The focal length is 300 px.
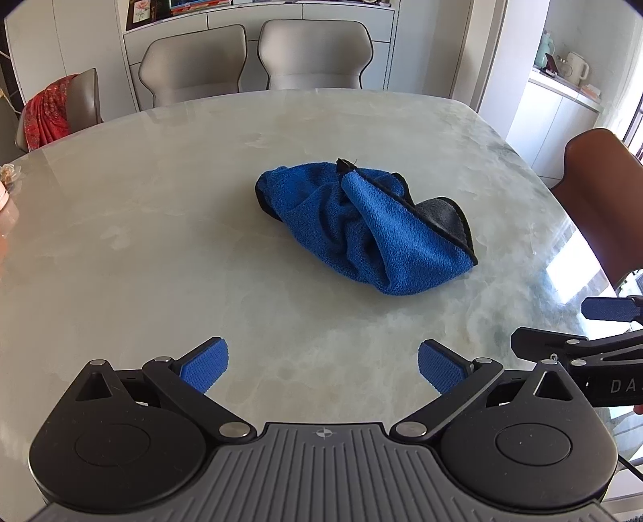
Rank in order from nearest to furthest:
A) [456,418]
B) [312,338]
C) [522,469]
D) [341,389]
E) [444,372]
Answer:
[522,469], [456,418], [444,372], [341,389], [312,338]

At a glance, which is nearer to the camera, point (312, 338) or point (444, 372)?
point (444, 372)

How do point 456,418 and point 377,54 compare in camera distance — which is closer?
point 456,418

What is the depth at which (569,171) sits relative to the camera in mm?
634

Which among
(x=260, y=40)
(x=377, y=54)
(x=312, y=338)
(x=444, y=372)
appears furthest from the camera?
(x=377, y=54)

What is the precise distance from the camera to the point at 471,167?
44.3cm

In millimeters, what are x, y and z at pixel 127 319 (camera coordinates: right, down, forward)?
(-199, 50, 256)

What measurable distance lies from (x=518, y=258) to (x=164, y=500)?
0.405 meters

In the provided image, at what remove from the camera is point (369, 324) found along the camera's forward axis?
0.270m

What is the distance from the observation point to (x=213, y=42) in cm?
83.3

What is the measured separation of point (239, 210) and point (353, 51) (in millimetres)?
994

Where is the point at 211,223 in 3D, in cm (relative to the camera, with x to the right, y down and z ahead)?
(-13.2, -5.6, 33.7)

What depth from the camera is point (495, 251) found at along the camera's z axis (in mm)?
330

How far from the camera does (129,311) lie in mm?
262

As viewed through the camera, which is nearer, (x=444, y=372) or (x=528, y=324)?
(x=444, y=372)

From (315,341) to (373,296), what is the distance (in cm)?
7.3

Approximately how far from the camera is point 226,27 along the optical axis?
823 mm

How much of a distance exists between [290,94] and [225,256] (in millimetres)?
478

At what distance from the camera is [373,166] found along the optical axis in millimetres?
421

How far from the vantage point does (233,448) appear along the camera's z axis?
0.054 meters

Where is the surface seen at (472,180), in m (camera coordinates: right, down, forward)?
(0.237, -0.142, 0.418)

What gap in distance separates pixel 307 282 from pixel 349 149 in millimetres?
259

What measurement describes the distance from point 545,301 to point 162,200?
1.682 feet
